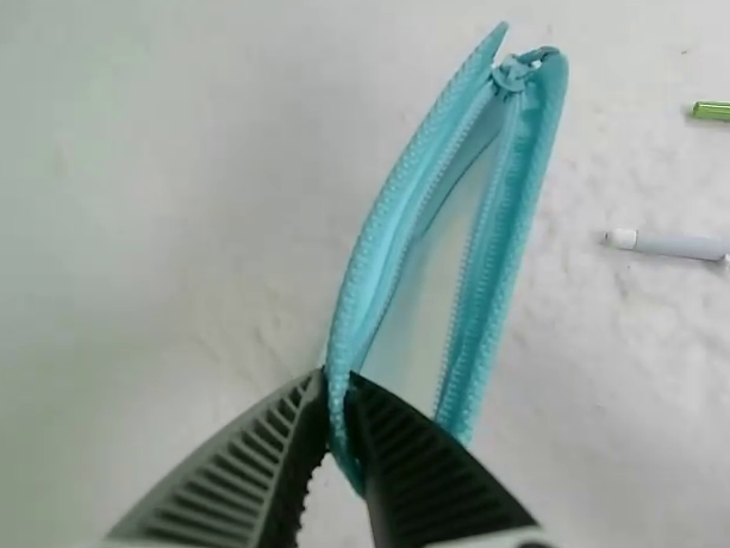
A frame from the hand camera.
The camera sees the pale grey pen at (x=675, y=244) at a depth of 0.305 m.
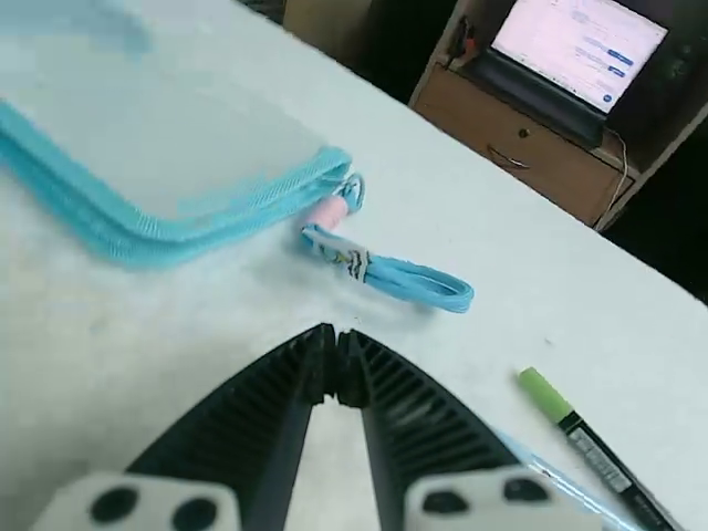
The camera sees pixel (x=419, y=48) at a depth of 1.716 m.
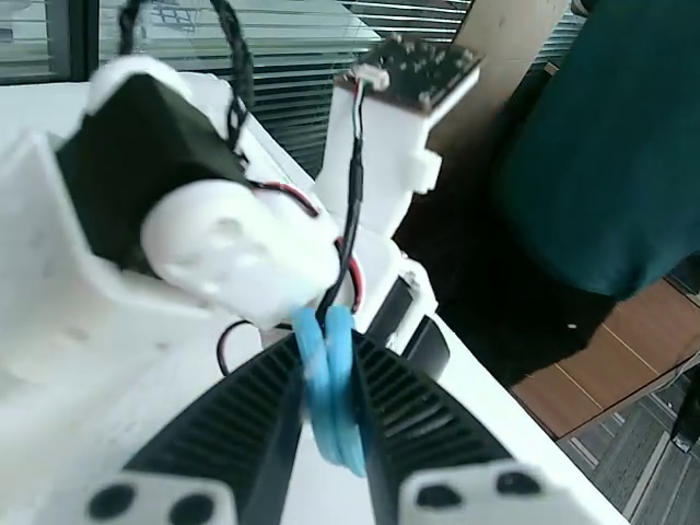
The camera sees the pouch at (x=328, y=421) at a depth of 0.121 m.
